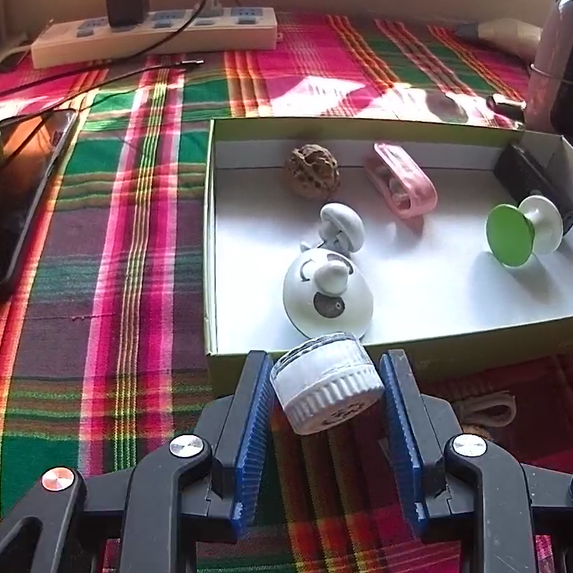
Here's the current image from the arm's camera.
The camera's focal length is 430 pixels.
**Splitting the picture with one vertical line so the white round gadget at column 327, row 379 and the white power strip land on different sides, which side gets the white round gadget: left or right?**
right

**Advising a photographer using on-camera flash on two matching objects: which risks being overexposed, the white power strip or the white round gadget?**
the white round gadget

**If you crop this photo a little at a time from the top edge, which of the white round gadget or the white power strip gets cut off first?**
the white power strip

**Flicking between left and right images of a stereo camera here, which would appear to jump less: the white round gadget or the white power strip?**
the white power strip

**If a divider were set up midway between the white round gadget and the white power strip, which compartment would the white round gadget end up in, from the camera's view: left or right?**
right

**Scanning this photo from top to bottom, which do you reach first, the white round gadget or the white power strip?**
the white power strip

